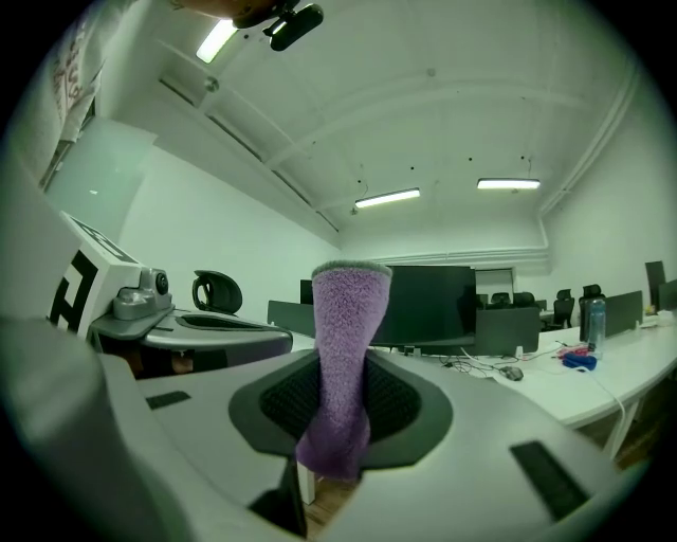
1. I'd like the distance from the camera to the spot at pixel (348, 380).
90 millimetres
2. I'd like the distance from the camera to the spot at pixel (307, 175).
3004 millimetres
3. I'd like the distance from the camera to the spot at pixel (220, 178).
1801 millimetres
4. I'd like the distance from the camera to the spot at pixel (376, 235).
4126 millimetres
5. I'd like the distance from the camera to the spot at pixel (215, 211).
1745 millimetres
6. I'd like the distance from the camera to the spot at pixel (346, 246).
4572 millimetres
